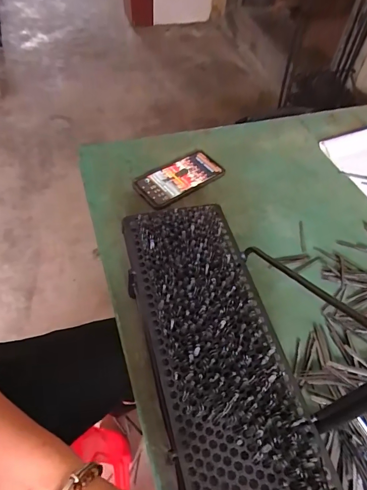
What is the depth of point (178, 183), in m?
0.625
